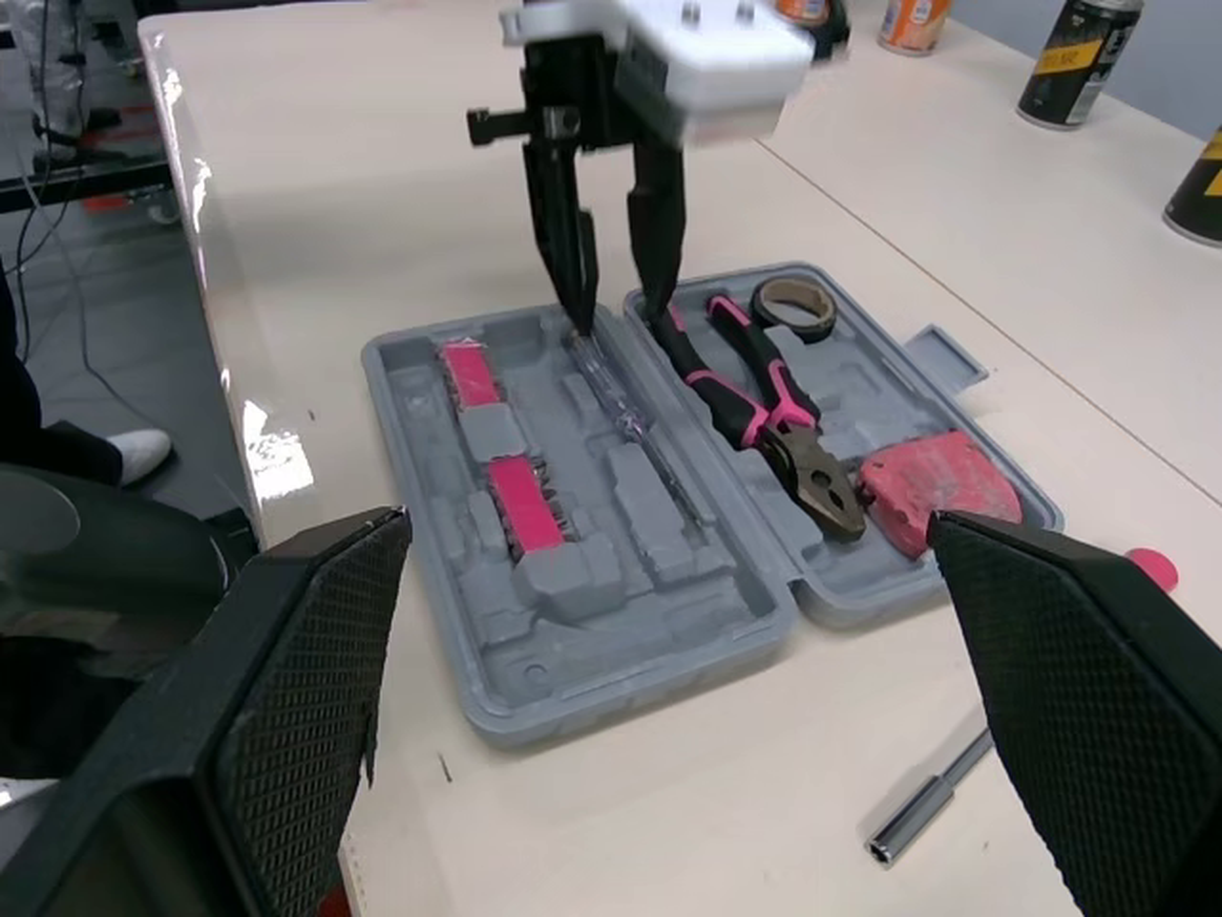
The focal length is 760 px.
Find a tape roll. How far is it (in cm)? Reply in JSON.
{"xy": [787, 300], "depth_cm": 40.1}
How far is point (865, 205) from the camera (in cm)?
49.6
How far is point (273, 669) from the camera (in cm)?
6.3
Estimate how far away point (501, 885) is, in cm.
20.9
